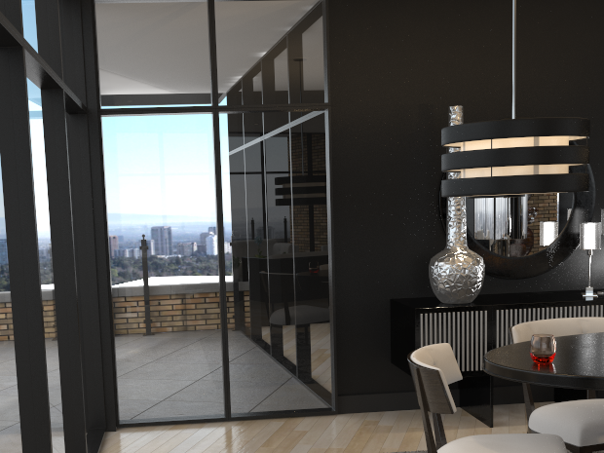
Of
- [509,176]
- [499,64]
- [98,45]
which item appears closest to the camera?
[509,176]

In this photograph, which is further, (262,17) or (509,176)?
(262,17)

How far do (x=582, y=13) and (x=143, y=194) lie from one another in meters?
3.11

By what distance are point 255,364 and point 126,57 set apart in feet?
7.01

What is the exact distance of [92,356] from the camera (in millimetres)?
5301

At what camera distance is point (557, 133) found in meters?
3.14

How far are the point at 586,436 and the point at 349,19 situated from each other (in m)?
3.15

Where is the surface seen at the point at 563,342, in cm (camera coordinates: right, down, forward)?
(114, 51, 382)

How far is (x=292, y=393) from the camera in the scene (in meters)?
5.71

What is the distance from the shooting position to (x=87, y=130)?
17.5ft

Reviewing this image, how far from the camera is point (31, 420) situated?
3115 millimetres

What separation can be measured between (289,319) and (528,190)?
9.22ft

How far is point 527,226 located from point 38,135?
3471 millimetres

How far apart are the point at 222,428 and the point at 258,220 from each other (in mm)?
1371

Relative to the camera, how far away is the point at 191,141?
5574 millimetres

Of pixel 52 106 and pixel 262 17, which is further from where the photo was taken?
pixel 262 17

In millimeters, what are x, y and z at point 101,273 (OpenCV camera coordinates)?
(-1265, 292, 5372)

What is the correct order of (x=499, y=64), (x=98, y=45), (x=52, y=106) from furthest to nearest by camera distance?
(x=499, y=64)
(x=98, y=45)
(x=52, y=106)

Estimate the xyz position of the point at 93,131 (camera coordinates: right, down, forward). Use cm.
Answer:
(-130, -59, 535)

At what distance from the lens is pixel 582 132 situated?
3.21 meters

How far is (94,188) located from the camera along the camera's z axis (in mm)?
5360

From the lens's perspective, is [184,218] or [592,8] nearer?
[184,218]

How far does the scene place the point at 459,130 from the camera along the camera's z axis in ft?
10.7
